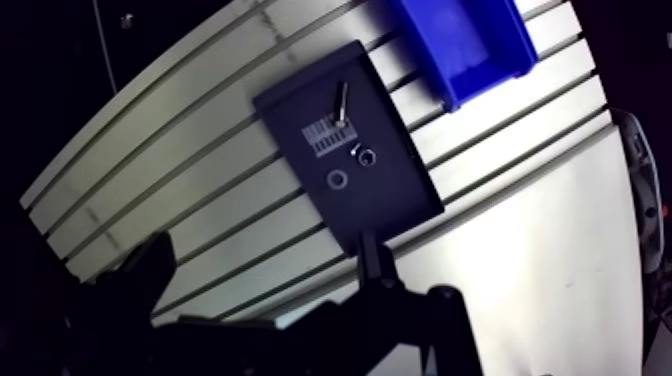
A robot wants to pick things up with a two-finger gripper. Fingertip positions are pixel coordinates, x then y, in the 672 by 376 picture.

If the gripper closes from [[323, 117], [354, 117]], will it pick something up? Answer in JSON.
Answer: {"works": true}

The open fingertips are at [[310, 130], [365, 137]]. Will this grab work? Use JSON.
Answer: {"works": false, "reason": "slips"}

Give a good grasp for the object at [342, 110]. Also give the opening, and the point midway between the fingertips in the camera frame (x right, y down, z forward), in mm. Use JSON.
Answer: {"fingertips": [[313, 105], [368, 113]], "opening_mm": 59, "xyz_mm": [10, -94, 399]}

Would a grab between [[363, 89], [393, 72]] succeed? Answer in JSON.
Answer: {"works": true}

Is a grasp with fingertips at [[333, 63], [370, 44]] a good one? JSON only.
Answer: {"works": false, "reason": "finger_hits_object"}

